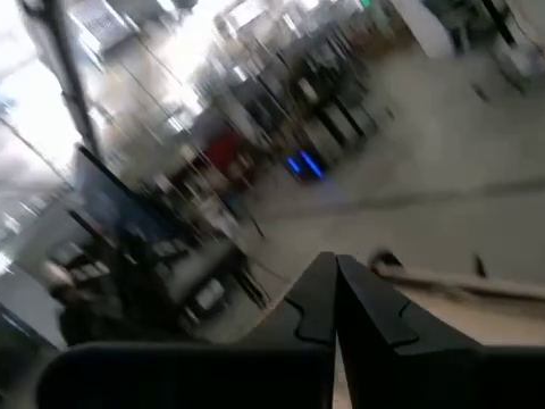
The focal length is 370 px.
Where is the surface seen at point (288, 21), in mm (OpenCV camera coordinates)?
(211, -2268, 4548)

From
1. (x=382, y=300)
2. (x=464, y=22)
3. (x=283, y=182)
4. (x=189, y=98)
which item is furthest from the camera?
(x=283, y=182)

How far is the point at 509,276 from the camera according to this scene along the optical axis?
1.627m

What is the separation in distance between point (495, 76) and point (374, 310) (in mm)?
4459

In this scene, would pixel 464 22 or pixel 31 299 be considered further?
pixel 31 299

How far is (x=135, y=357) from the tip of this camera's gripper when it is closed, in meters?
0.080

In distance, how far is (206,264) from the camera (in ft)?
6.871

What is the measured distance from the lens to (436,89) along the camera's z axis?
458.5 centimetres

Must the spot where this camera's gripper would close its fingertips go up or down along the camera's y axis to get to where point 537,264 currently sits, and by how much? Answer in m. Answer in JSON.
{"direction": "down", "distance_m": 0.251}

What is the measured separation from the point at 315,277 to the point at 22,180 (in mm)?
4687

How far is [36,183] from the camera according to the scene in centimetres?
409.2

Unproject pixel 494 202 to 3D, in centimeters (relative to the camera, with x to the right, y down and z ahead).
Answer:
(134.6, -1.0, 212.4)

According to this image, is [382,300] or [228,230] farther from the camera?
[228,230]

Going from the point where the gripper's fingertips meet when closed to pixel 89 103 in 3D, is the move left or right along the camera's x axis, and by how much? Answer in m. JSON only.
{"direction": "left", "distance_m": 1.642}

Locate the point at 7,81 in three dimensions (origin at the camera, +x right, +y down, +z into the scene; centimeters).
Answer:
(-209.5, -97.8, 308.0)

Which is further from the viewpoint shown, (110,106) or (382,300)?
(110,106)

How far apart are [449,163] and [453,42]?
4.507 ft

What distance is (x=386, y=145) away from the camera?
14.068 feet

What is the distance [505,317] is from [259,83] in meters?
4.460

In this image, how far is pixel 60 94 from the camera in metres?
3.220

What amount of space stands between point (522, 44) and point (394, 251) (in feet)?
7.286

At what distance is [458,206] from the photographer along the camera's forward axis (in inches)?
93.59

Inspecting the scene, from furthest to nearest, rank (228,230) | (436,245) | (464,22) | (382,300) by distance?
(228,230), (464,22), (436,245), (382,300)

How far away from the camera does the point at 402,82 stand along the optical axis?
5.032m

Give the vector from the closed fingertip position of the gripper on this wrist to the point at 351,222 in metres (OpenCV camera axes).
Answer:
(0.721, 0.146, 3.284)

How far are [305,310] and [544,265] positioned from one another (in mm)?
1907

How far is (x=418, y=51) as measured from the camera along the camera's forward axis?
193.91 inches
